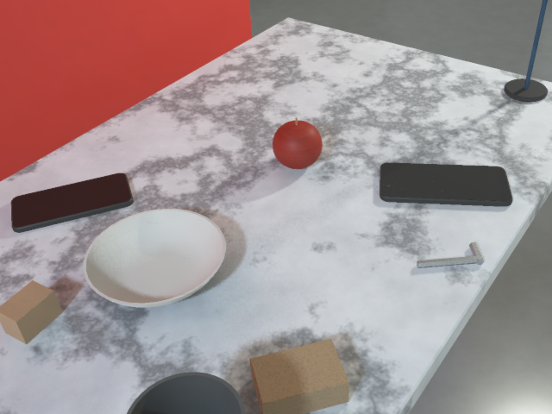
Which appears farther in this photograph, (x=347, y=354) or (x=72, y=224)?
(x=72, y=224)

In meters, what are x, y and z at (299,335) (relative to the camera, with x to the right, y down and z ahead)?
(0.023, 0.125, 0.611)

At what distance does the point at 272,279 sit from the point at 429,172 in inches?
10.32

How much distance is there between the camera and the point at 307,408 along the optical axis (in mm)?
538

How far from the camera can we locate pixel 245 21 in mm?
1302

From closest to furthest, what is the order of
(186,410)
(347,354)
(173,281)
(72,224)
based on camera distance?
(186,410)
(347,354)
(173,281)
(72,224)

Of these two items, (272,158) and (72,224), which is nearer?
(72,224)

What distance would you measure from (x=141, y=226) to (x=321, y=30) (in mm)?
624

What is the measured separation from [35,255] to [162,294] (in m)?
0.172

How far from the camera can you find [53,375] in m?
0.590

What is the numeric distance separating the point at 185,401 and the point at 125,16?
75.7 centimetres

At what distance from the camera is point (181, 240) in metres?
0.717

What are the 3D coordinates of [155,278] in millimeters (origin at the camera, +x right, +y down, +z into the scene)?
(-129, 76, 678)

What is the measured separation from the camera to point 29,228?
0.755 meters

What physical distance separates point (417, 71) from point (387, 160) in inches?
10.59

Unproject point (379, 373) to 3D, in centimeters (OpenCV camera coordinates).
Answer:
(9.5, 15.2, 57.1)

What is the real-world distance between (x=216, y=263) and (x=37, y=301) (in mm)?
179

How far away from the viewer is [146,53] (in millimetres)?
1114

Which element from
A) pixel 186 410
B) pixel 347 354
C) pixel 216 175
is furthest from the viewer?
pixel 216 175

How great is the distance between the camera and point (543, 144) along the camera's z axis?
2.771ft

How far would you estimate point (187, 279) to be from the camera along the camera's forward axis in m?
0.673

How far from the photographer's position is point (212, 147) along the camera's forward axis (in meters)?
0.880
